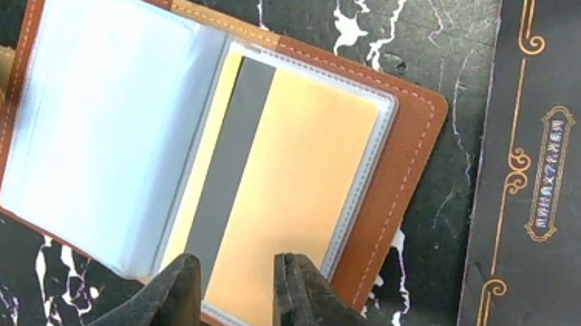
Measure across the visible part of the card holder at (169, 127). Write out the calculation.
Actual size ~ 9.8 cm
Edges: (129, 275), (234, 19)
Size in the image = sqrt((234 - 129)**2 + (275 - 19)**2) = 277 px
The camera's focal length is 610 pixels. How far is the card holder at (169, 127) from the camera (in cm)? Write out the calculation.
Distance from the camera = focal length * actual size / size in the image = 610 * 9.8 / 277 = 21.6 cm
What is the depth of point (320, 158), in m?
0.193
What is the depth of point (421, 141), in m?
0.185
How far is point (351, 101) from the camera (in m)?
0.186
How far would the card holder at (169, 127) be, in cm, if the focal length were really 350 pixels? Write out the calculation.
Distance from the camera = focal length * actual size / size in the image = 350 * 9.8 / 277 = 12.4 cm
